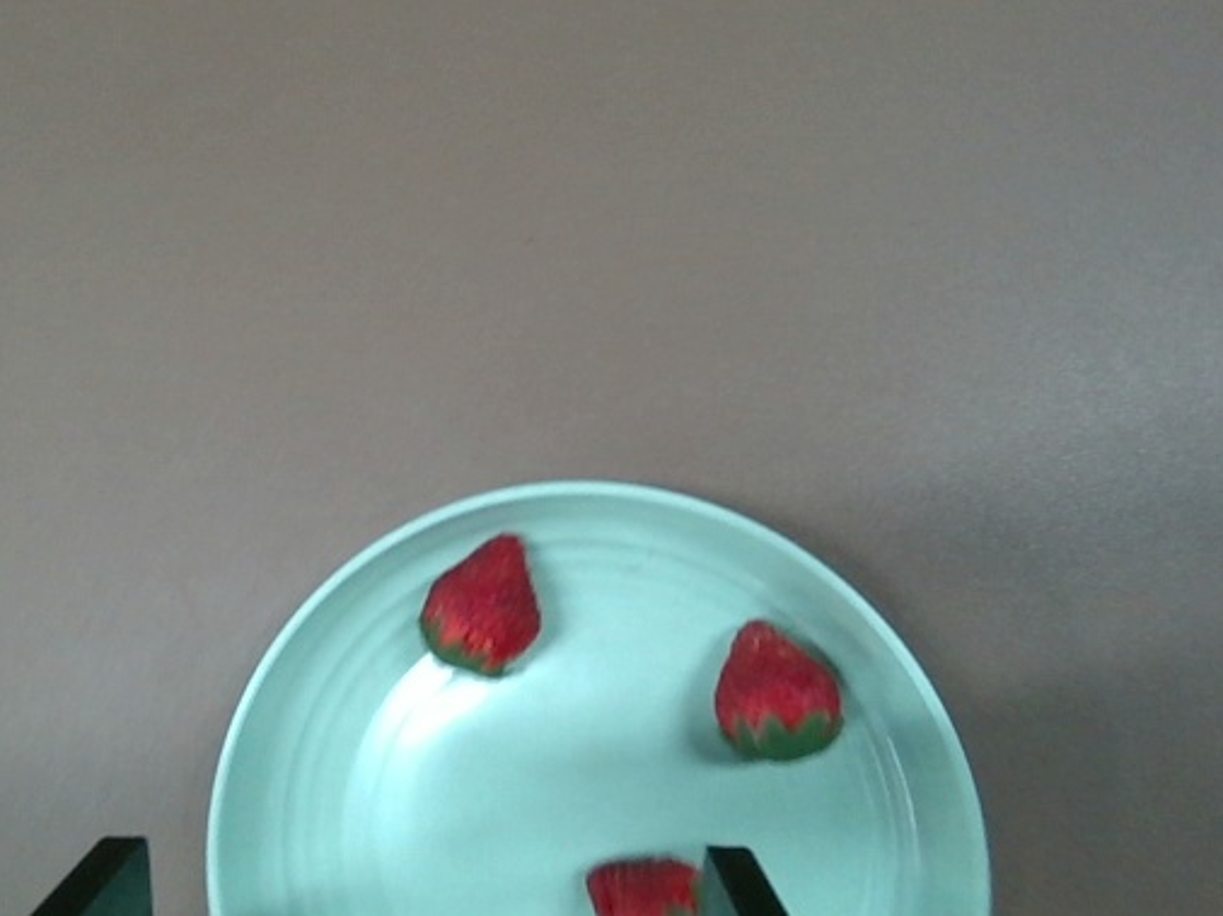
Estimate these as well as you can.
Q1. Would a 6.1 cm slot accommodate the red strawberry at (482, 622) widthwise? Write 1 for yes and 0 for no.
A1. 1

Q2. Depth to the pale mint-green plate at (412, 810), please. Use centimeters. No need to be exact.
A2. 27 cm

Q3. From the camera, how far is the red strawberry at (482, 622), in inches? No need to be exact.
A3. 10 in

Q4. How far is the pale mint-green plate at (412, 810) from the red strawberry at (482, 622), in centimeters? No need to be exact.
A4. 6 cm

